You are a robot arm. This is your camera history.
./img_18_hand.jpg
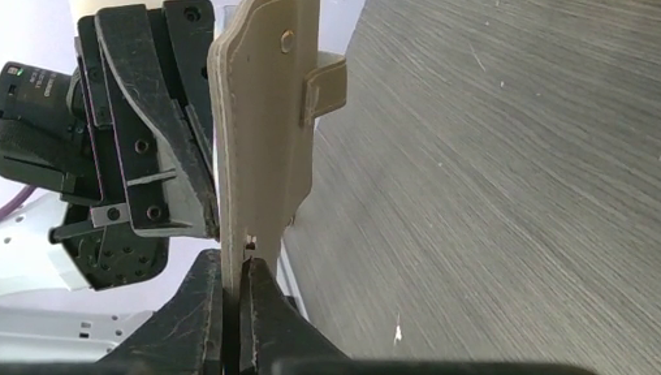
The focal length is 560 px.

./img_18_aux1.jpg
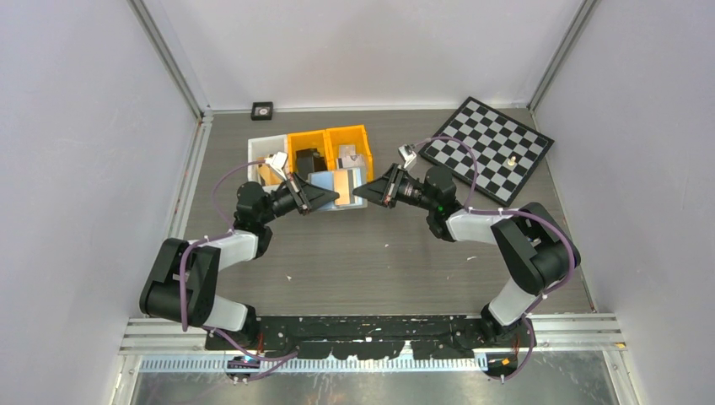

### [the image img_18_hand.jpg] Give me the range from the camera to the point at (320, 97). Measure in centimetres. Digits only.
15.8

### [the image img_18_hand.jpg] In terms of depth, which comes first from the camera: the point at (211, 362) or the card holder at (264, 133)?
point at (211, 362)

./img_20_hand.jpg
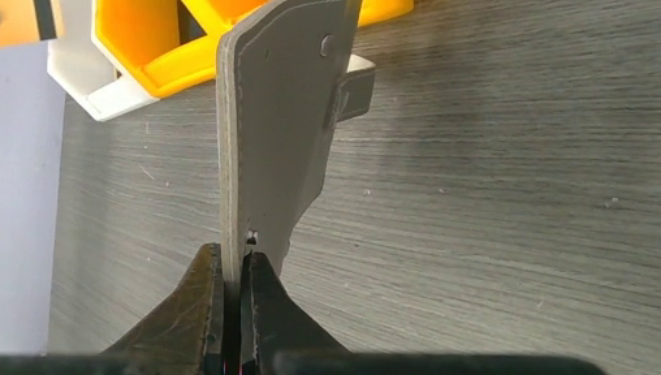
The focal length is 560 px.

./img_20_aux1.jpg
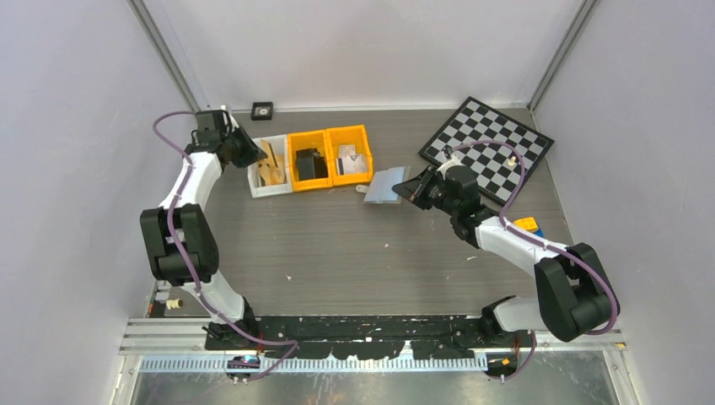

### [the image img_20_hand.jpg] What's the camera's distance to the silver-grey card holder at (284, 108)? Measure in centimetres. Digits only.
13.3

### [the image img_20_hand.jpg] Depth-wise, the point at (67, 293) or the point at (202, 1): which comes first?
point at (202, 1)

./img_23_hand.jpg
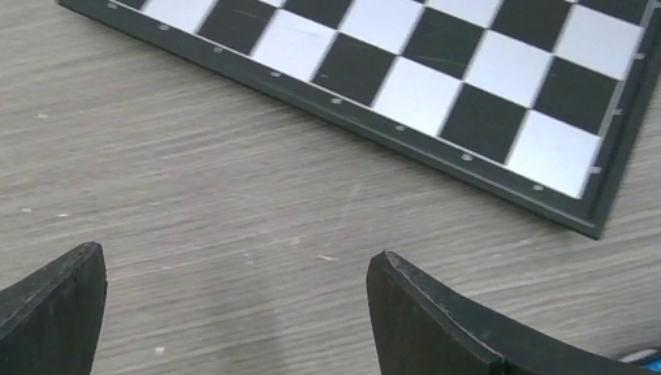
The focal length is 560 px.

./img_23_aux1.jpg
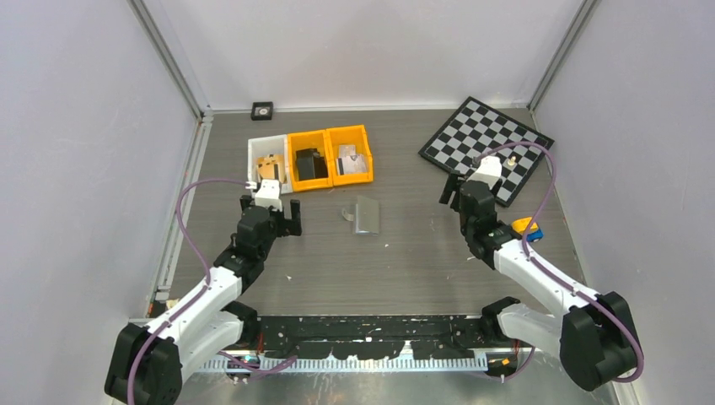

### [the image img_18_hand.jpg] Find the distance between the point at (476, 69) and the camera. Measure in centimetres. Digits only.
41.1

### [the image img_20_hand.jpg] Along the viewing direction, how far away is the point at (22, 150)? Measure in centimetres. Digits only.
70.6

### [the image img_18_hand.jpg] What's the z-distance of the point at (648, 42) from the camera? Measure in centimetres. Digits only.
28.9

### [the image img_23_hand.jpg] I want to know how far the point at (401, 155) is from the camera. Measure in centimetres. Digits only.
29.0

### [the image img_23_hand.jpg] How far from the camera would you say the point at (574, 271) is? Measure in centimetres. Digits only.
29.3

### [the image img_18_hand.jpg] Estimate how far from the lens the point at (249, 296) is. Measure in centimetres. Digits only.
10.5

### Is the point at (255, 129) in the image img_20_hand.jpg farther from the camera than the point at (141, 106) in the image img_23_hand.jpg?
Nope.

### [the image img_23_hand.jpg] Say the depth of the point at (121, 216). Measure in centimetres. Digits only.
28.8

